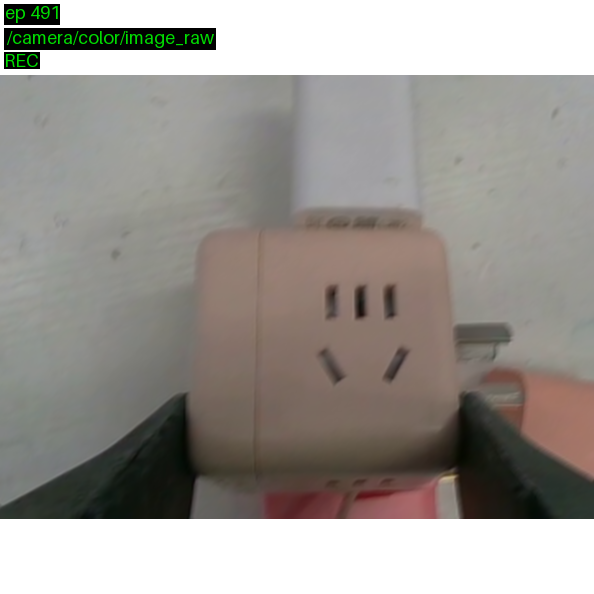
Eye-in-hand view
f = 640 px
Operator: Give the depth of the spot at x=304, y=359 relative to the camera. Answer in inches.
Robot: Somewhere near 5.2 in.
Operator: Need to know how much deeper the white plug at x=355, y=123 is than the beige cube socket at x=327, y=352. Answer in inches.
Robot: Roughly 0.8 in.
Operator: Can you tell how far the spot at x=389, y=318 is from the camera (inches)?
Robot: Its depth is about 5.3 in.
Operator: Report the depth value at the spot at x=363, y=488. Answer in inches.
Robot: Roughly 5.6 in from the viewpoint.
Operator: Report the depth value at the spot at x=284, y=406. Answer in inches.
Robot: Maybe 5.1 in.
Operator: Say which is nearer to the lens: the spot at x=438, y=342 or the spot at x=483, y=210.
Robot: Pretty sure it's the spot at x=438, y=342.
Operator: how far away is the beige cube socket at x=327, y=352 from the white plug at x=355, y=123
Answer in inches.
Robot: About 2.3 in.
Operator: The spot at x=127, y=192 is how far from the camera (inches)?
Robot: Close to 7.9 in.
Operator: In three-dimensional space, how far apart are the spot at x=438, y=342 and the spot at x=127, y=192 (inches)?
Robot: Looks like 4.5 in.
